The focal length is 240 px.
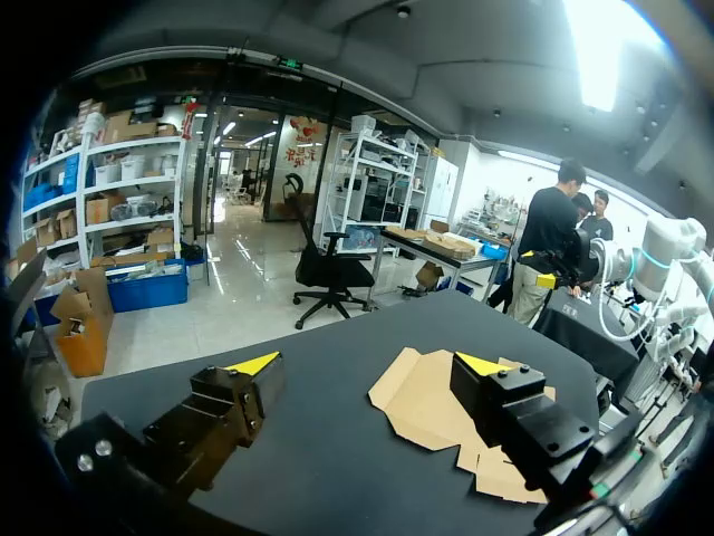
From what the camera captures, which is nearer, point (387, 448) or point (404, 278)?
point (387, 448)

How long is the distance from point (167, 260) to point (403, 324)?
85.34 inches

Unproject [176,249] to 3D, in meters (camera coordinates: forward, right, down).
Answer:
(1.640, -1.757, -0.242)

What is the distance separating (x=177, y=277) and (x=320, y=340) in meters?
1.741

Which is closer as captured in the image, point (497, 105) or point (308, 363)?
point (308, 363)

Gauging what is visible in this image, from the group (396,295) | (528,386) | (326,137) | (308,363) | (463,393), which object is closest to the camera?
(528,386)

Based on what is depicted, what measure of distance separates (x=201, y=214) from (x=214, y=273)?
0.659 meters

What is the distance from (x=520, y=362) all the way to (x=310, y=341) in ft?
1.766

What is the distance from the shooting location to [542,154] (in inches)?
112.34

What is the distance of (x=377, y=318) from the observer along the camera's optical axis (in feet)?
2.001

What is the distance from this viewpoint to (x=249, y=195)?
4268 mm

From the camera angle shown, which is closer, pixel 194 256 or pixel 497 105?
pixel 194 256

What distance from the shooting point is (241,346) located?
134.5cm

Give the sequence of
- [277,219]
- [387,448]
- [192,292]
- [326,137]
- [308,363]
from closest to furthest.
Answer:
[387,448], [308,363], [192,292], [326,137], [277,219]

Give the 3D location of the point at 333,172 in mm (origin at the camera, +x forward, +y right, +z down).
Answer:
(2936, -457, -1391)

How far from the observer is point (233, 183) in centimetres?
406.5

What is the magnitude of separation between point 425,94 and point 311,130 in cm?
198.8

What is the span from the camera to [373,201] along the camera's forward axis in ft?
10.259

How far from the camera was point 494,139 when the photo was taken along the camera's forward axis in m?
3.408

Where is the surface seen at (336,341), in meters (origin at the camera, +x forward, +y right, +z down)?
(0.492, -0.066, 0.141)

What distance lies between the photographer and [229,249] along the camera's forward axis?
2837 millimetres

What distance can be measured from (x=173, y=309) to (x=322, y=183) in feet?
8.004

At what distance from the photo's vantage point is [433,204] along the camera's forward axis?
384.5 centimetres
